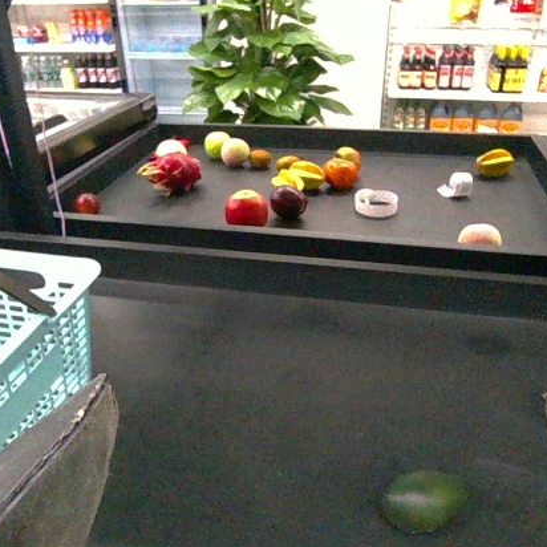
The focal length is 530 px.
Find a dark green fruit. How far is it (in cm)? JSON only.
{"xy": [422, 501], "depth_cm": 51.8}
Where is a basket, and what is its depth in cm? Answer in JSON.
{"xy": [35, 369], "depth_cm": 54.4}
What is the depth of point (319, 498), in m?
0.566
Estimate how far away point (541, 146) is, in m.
1.372
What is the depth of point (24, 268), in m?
0.625
